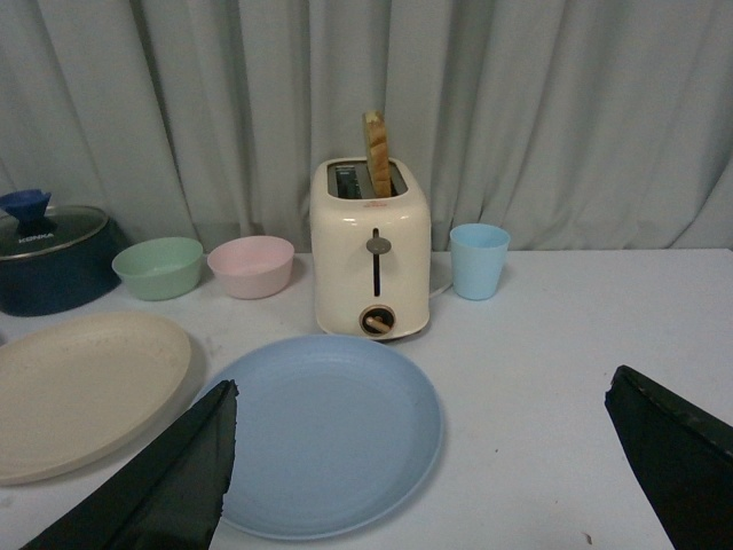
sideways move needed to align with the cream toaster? left: 0.006 metres
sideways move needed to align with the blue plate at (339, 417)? left: 0.035 metres
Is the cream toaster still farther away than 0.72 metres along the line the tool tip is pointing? nope
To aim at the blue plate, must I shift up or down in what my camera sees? down
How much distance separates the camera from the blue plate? ~0.433 metres
